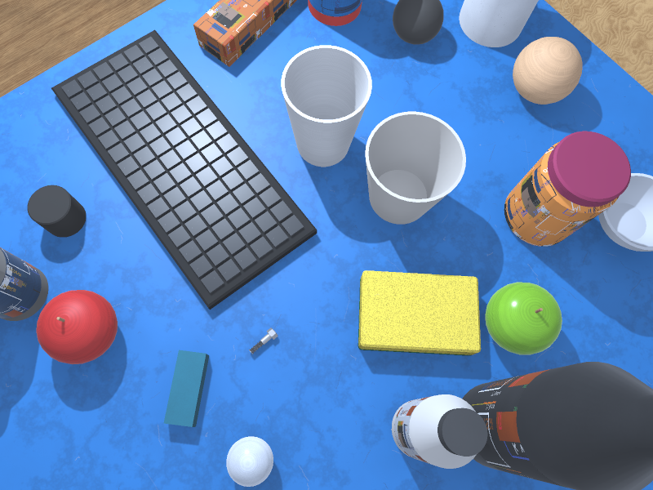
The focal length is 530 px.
Query: What's the camera's distance to the spot at pixel (190, 136)? In cm, please. Leave out the unit.
Result: 55.7
Query: I'm wondering how far the bottle at (439, 430) is from the cup at (411, 165). In cm, please. Leave out the unit.
Result: 28.7
Query: Looking at this photo, is the cup at (411, 165) or the ball at (250, 461) farther from where the picture was taken?
Result: cup
Query: The block at (186, 389) closer than 100 cm to the lens? Write 1 for yes and 0 for no.
Result: 1
Query: Which is the closer of the two, the spot at pixel (530, 77) or the bottle at (439, 430)?
Result: bottle at (439, 430)
Query: What is the depth value of the spot at pixel (597, 228)? In cm, please. Leave out the unit.
Result: 55.7
Query: What's the camera depth reading for the spot at pixel (415, 328)? In cm, please. Leave out the unit.
Result: 48.9
